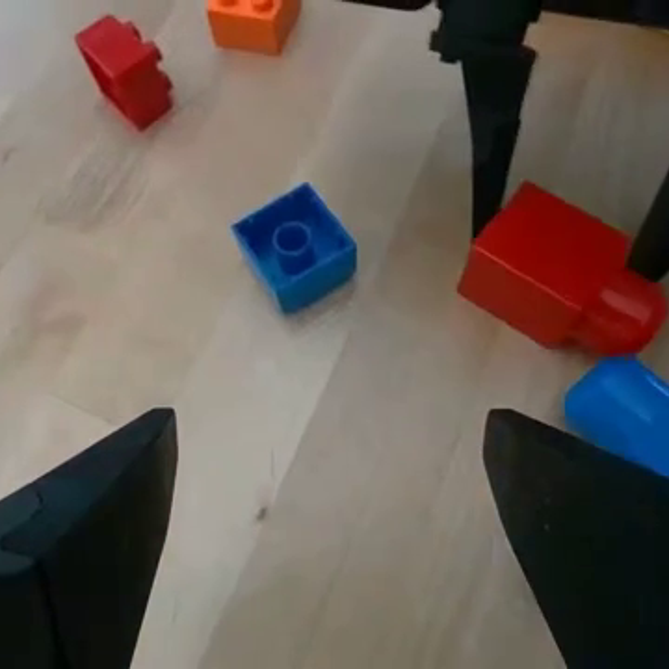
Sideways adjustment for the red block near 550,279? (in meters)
Roughly 0.073 m to the right for the red block near 550,279.
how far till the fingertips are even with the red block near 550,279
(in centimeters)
That'd be 7.9 cm.
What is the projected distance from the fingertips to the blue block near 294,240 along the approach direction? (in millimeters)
The blue block near 294,240 is 114 mm ahead.
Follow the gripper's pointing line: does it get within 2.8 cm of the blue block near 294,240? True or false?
true
